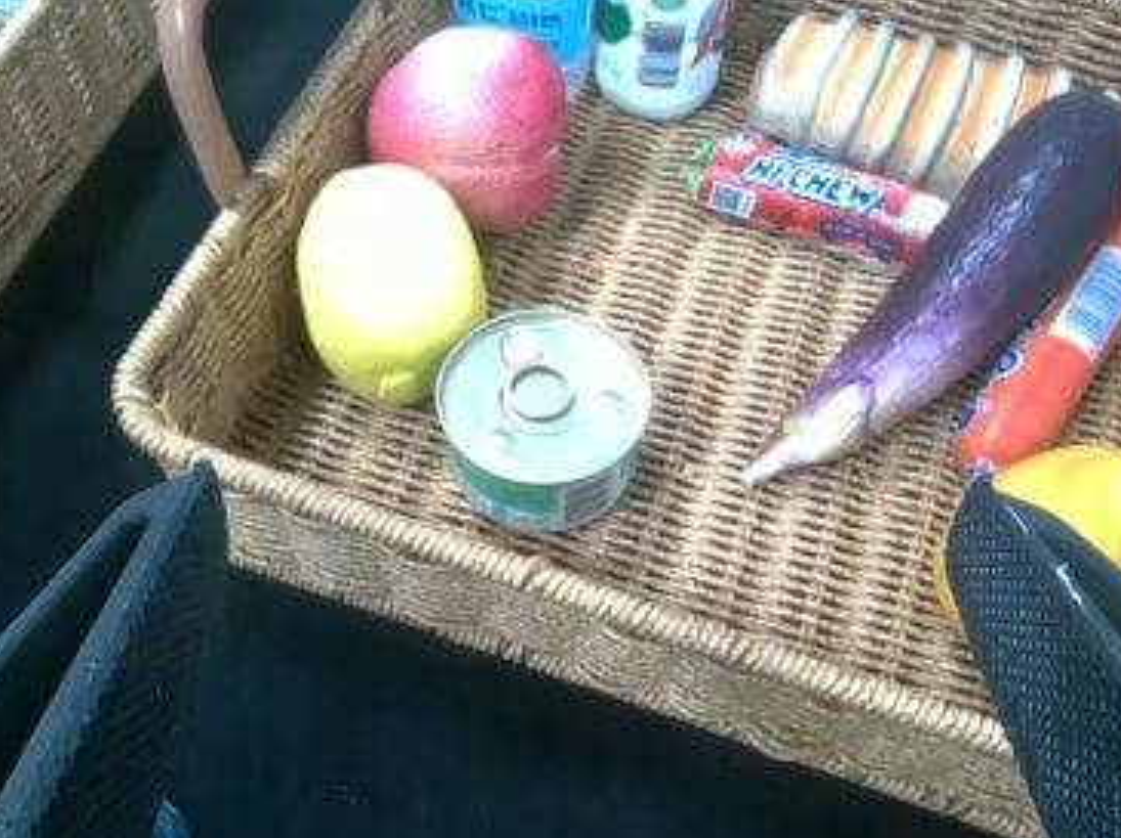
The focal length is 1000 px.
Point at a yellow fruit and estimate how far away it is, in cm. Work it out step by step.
Pixel: (391, 274)
Endpoints: (391, 167), (391, 403)
Size in the image = 403 - 167 = 236 px
Real size ≈ 7.7 cm
Distance = focal length · real size / size in the image = 1000 · 7.7 / 236 = 32.6 cm
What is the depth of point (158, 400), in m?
0.291
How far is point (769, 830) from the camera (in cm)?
29.6
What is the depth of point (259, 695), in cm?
31.4
